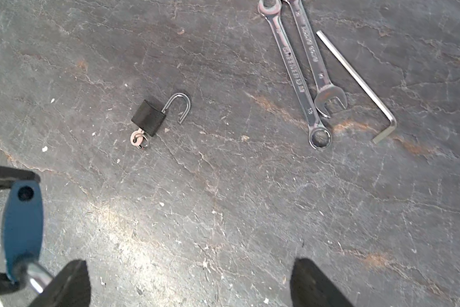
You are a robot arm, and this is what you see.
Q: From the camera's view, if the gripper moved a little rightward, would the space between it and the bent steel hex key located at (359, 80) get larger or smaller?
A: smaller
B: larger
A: A
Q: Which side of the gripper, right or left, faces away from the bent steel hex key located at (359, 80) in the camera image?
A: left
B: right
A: A
